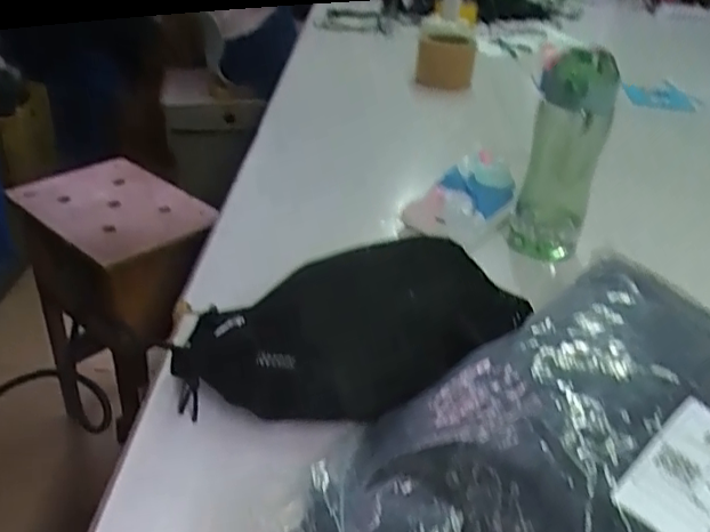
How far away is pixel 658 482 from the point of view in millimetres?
312

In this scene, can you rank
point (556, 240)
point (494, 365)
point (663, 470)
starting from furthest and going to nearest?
point (556, 240)
point (494, 365)
point (663, 470)

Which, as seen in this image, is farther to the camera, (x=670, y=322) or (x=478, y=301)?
(x=478, y=301)

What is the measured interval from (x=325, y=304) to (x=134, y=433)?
161 mm

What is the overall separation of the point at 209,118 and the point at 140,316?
117.7 centimetres

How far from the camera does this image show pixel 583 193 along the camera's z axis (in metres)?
0.72

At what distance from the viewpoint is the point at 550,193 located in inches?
28.05

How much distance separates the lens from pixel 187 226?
1222 millimetres

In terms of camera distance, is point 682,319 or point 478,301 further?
point 478,301

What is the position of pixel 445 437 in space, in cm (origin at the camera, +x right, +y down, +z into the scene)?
(5.1, 9.6, 37.4)

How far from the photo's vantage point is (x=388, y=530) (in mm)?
338

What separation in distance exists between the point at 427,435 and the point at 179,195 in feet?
3.15

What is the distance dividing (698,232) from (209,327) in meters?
0.56

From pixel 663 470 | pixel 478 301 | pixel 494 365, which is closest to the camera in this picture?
pixel 663 470

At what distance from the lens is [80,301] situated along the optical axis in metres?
1.22

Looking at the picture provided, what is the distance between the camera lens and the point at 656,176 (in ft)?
2.60

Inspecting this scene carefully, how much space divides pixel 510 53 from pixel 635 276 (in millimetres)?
1027

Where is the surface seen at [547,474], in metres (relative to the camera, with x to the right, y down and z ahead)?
(0.093, 0.101, 0.322)

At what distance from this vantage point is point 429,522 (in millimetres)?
339

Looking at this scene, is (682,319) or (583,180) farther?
(583,180)

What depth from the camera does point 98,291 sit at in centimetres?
116.2

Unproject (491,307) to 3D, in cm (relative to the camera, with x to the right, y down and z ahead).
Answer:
(11.4, 3.5, 55.6)

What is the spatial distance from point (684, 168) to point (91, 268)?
2.965ft
